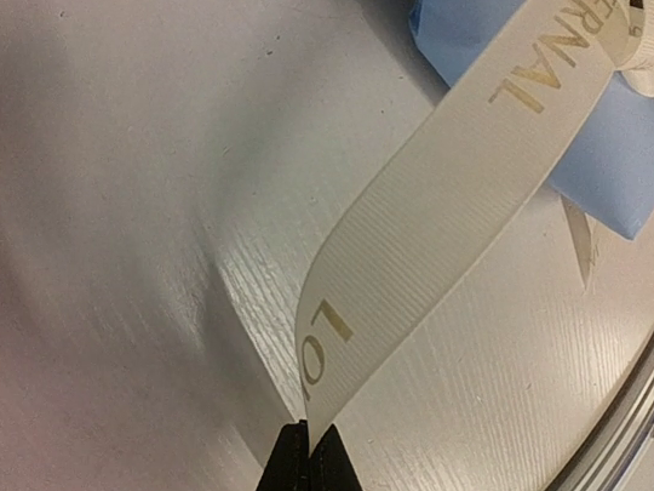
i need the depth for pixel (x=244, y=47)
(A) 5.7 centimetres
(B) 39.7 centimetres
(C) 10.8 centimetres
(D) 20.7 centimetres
C
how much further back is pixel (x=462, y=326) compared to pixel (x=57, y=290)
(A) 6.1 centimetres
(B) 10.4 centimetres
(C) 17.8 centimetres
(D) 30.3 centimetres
A
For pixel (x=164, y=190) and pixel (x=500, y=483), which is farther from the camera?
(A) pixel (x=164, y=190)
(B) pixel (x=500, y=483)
B
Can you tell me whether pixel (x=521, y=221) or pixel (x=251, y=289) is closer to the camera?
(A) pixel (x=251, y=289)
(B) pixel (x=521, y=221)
A
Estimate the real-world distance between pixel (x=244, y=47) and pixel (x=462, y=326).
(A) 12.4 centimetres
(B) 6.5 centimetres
A
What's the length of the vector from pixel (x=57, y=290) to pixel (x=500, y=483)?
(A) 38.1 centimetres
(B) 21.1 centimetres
B
